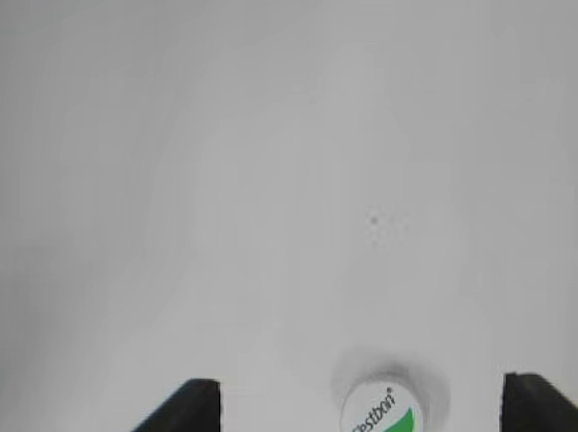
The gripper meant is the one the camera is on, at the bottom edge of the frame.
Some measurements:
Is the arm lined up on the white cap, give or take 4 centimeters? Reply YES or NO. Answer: NO
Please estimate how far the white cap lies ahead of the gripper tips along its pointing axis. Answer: 9.2 centimeters
